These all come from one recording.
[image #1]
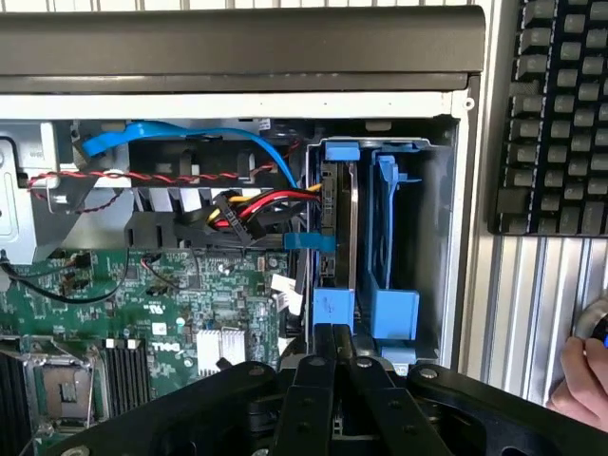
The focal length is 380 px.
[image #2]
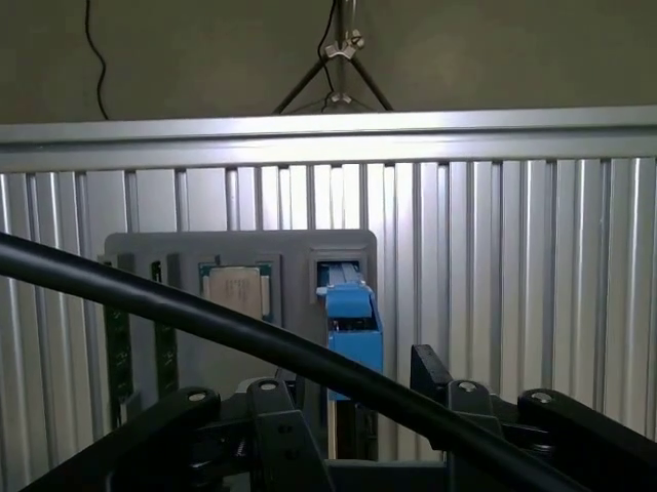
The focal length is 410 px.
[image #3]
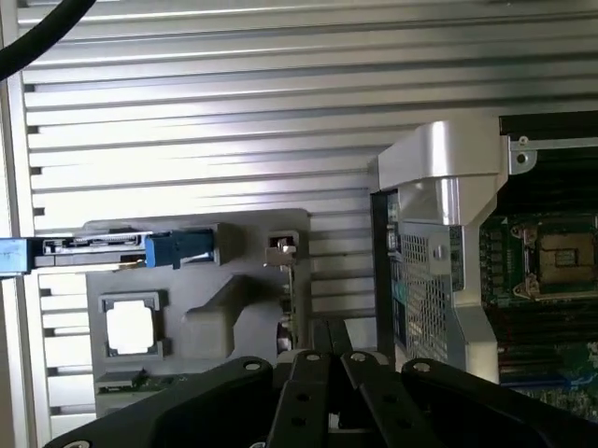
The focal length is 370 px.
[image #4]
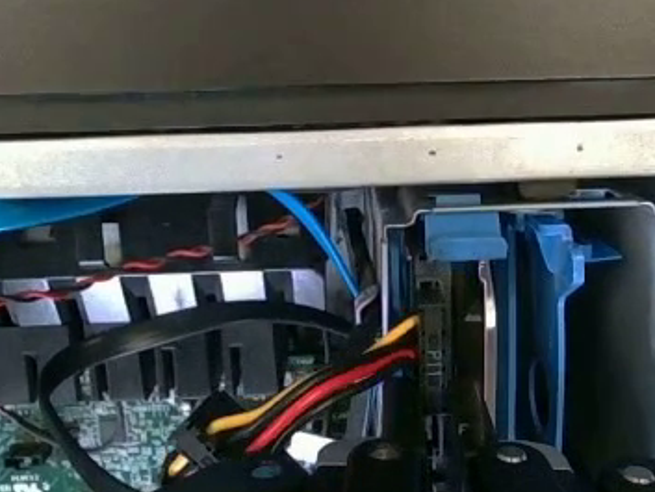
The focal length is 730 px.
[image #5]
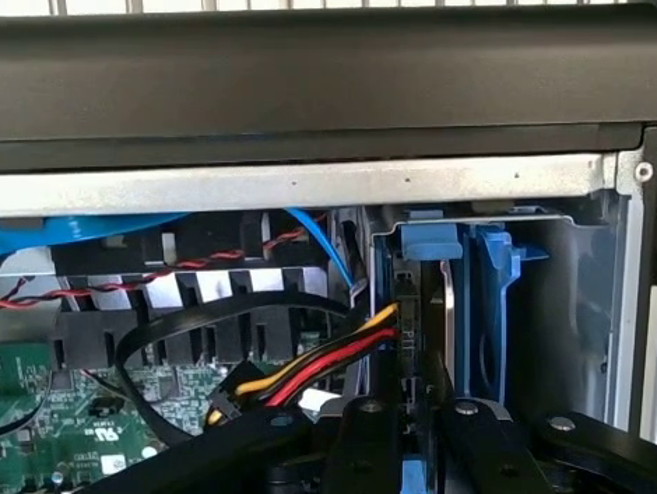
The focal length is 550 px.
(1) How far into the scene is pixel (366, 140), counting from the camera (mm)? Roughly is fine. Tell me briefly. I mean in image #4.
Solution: The camera's distance to pixel (366, 140) comes out to 134mm.
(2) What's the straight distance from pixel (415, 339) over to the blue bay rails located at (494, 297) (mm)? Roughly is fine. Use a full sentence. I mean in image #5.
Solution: The vector from pixel (415, 339) to the blue bay rails located at (494, 297) has a length of 42mm.
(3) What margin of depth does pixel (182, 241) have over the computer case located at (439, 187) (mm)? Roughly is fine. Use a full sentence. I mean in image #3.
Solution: Pixel (182, 241) is more remote from the camera than the computer case located at (439, 187) by 36mm.
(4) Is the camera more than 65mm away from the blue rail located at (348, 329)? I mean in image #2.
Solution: Yes
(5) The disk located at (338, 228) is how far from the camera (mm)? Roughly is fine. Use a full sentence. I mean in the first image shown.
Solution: Looking through the camera, the disk located at (338, 228) is about 193mm away.
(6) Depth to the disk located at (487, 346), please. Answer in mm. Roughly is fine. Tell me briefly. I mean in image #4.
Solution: The depth of the disk located at (487, 346) is 163mm.
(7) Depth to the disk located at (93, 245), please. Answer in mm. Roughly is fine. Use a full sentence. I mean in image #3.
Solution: The image puts the disk located at (93, 245) at a depth of 205mm.
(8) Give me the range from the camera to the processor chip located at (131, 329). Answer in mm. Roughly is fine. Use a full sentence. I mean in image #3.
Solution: The range from the camera to the processor chip located at (131, 329) is 339mm.
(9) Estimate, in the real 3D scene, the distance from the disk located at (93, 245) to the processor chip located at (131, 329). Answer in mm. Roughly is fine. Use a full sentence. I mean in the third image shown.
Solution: The segment joining the disk located at (93, 245) and the processor chip located at (131, 329) has a length of 164mm.
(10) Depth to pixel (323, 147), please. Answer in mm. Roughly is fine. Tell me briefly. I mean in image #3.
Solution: The depth of pixel (323, 147) is 357mm.
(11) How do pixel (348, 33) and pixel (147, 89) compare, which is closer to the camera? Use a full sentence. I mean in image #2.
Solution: Weighing pixel (348, 33) against pixel (147, 89) for camera distance, the nearer is pixel (348, 33).
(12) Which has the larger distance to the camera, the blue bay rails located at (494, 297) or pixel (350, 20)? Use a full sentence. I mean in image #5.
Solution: Seen from the camera, of the blue bay rails located at (494, 297) and pixel (350, 20) the further one is the blue bay rails located at (494, 297).
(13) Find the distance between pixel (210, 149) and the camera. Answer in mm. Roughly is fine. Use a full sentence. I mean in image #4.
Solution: Relative to the camera, pixel (210, 149) sits at a depth of 135mm.
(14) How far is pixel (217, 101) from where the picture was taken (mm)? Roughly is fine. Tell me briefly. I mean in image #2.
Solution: The camera sees pixel (217, 101) at a depth of 1140mm.
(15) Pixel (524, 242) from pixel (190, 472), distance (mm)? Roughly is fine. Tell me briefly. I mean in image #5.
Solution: As the crow flies, pixel (524, 242) to pixel (190, 472) is 141mm.
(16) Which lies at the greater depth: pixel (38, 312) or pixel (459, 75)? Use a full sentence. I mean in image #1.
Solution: Of pixel (38, 312) and pixel (459, 75), the one farther from the camera is pixel (38, 312).
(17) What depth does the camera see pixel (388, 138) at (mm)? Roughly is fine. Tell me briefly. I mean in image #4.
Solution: The distance from the camera to pixel (388, 138) is 134mm.
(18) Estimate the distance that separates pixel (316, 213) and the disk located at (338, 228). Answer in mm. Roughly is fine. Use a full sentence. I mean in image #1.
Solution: Pixel (316, 213) and the disk located at (338, 228) sit about 14mm from each other.
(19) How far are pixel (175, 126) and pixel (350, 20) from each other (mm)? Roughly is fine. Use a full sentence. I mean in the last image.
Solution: A straight line from pixel (175, 126) to pixel (350, 20) would be 50mm long.
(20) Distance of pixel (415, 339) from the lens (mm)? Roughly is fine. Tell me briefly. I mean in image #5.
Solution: The z-distance from the camera to pixel (415, 339) is 164mm.
